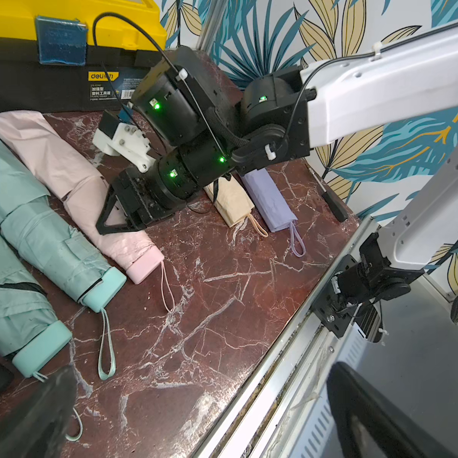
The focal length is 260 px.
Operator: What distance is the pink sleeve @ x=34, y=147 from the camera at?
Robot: 38.2 cm
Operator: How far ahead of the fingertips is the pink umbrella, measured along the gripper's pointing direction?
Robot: 23.9 cm
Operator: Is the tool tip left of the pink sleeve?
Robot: no
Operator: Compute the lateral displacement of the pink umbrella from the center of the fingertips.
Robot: left 11.2 cm
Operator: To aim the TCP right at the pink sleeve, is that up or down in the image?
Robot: up
